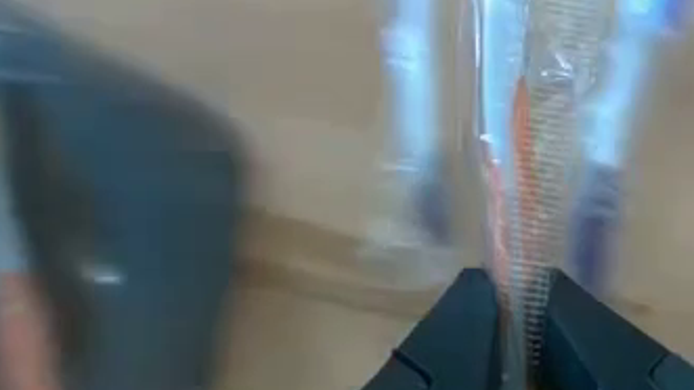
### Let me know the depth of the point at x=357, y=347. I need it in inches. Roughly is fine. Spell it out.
Eight inches

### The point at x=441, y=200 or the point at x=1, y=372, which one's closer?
The point at x=441, y=200

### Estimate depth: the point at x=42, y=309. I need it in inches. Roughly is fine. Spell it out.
Nine inches

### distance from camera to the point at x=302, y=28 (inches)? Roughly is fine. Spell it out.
Eight inches

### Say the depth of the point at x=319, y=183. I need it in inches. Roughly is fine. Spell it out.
Eight inches

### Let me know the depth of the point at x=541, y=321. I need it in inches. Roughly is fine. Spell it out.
Three inches

